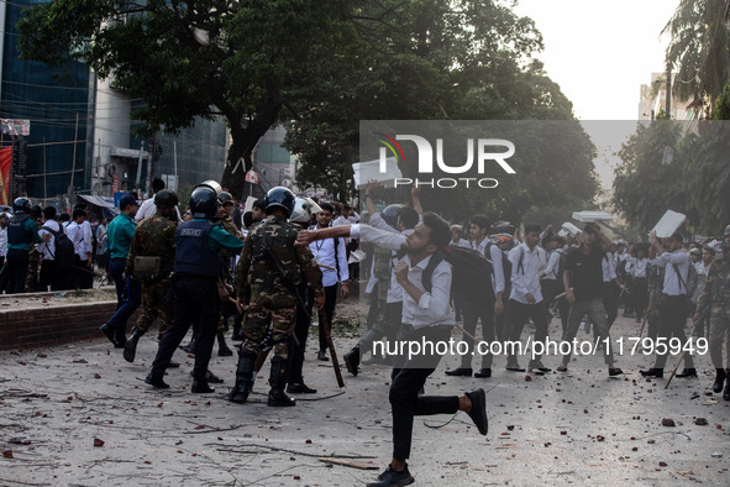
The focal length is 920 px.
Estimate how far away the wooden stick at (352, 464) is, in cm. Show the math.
Endpoints: (318, 458), (379, 467)
Actual size ~ 38.4 cm
Size in pixels = sqrt((379 - 318)**2 + (467 - 458)**2) = 62 px
Depth = focal length * actual size / size in pixels = 920 * 38.4 / 62 = 569.8 cm
